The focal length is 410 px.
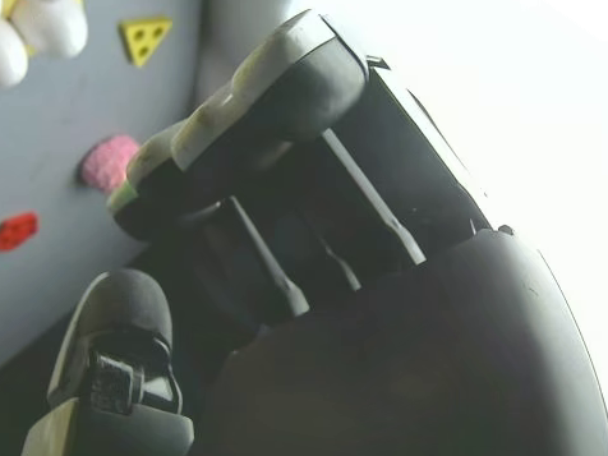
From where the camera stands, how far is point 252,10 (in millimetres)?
360

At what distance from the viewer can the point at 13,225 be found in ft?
1.289

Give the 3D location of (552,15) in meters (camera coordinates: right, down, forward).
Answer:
(0.165, -0.141, 0.272)

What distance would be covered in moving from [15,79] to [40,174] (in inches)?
7.34

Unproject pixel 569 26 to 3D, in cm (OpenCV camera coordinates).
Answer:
(17.6, -13.4, 27.2)

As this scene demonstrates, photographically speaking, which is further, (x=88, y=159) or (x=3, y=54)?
(x=88, y=159)

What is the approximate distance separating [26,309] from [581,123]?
0.659 meters

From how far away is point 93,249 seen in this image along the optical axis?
0.589 metres

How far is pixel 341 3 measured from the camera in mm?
334

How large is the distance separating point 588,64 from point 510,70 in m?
0.049

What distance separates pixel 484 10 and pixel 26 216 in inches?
17.29

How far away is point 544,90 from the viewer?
0.308 m

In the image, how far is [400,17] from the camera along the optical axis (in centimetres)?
32.0

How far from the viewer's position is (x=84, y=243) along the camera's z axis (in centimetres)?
55.0

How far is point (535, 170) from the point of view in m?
0.358

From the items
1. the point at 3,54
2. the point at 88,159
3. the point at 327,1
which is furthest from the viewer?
the point at 88,159

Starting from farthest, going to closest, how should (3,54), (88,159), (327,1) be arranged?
(88,159)
(327,1)
(3,54)

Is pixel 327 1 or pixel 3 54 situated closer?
pixel 3 54

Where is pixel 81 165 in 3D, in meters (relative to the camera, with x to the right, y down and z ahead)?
(-0.228, -0.064, 0.419)

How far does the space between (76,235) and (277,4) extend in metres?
0.373

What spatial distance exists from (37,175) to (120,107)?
0.099 m

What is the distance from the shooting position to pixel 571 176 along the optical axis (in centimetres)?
34.7
